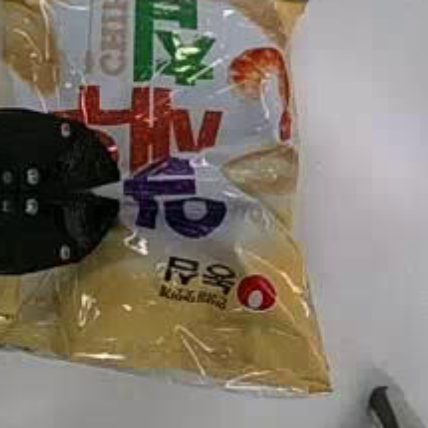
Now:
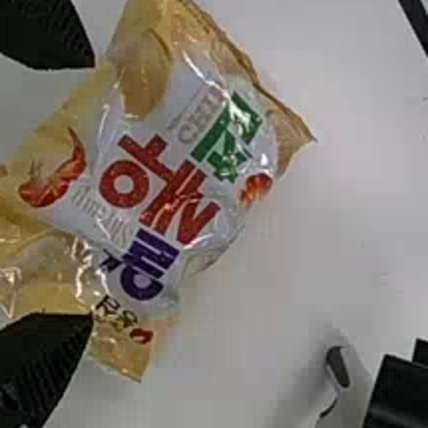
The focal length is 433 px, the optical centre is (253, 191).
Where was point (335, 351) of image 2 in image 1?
[379, 393]
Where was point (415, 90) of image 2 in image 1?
out of view
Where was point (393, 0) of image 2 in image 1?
out of view
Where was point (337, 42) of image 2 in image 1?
[370, 42]
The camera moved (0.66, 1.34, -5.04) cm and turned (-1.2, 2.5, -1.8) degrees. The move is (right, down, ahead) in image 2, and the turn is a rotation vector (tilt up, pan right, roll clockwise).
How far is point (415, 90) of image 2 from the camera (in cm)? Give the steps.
Same point in image 1: out of view, so can't triangulate
Depth by eye: about 49.1 cm
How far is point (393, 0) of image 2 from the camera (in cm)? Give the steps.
Same point in image 1: out of view, so can't triangulate
Depth by eye: about 46.1 cm
